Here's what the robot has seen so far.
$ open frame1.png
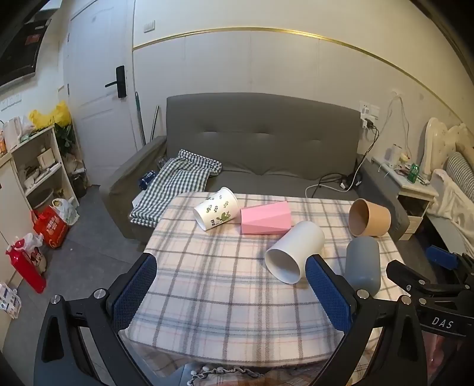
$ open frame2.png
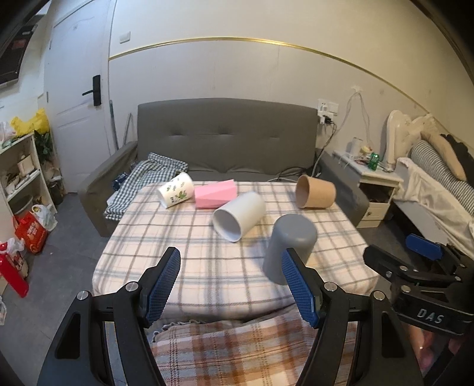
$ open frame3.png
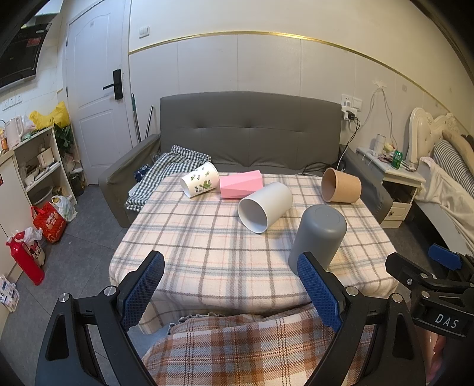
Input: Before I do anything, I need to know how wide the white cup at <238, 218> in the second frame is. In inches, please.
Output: 2.6 inches.
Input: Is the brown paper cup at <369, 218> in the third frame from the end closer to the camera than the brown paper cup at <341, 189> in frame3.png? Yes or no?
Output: Yes.
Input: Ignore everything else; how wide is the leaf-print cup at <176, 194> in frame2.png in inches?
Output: 2.3 inches.
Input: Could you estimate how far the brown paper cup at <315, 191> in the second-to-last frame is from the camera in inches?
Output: 16.3 inches.
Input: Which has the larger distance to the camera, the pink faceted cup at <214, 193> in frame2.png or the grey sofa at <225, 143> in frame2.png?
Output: The grey sofa.
